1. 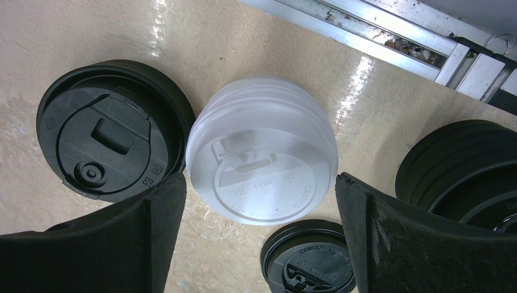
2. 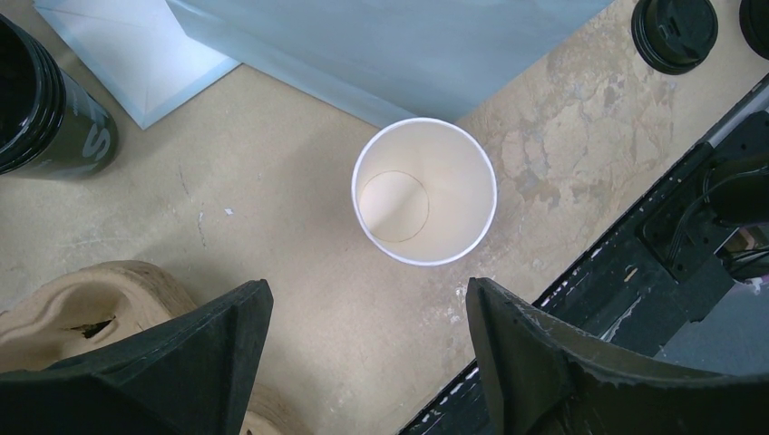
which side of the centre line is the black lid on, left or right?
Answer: right
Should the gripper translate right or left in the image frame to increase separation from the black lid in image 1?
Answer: right
